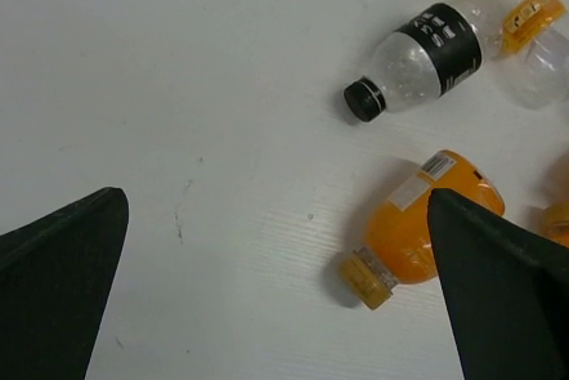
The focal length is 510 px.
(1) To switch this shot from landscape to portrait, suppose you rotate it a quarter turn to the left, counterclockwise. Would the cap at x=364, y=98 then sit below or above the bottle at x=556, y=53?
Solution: below
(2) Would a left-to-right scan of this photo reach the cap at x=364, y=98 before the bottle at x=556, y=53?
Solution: yes
